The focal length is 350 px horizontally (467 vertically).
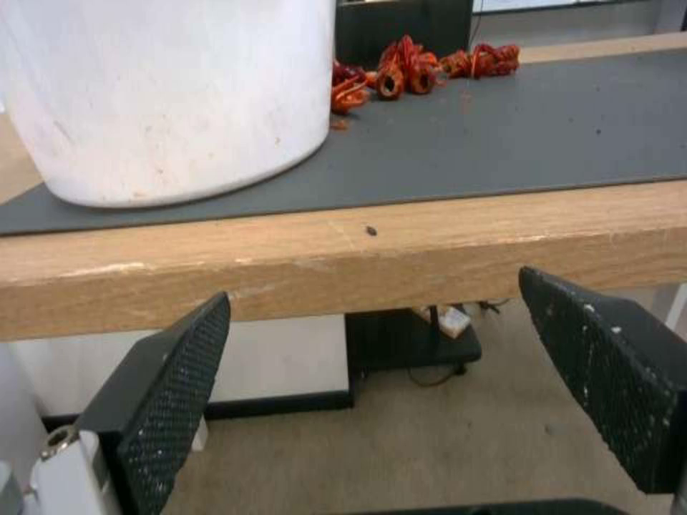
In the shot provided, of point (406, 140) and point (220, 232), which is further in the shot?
point (406, 140)

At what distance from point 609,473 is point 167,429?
1127 mm

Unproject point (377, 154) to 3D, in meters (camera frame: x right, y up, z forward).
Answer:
(0.023, 0.051, 0.223)

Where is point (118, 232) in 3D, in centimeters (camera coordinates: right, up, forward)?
(-10.7, 1.0, 16.7)

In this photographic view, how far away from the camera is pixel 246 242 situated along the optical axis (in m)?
0.15

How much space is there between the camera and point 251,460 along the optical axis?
97.0 centimetres

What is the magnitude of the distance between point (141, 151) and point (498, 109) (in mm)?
275

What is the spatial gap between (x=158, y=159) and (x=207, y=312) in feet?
0.30

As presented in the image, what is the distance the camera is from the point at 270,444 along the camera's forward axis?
1.00 m

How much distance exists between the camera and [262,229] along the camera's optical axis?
15.9cm

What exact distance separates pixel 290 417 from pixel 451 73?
87.2 cm

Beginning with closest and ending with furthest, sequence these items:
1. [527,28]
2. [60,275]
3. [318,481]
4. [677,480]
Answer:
[677,480], [60,275], [318,481], [527,28]

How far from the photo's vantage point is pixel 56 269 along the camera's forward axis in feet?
0.48

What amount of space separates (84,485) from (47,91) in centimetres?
14.9

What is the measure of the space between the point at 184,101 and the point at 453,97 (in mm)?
275

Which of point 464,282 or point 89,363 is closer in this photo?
point 464,282

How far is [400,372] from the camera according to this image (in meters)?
1.16

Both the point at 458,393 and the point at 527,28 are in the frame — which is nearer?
the point at 458,393

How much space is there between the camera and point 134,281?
0.468ft

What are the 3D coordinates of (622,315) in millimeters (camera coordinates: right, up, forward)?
(65, -10, 79)

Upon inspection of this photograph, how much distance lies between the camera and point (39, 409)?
1.13 meters

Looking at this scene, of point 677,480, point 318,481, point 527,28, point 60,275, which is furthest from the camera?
point 527,28

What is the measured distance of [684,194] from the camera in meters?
0.15
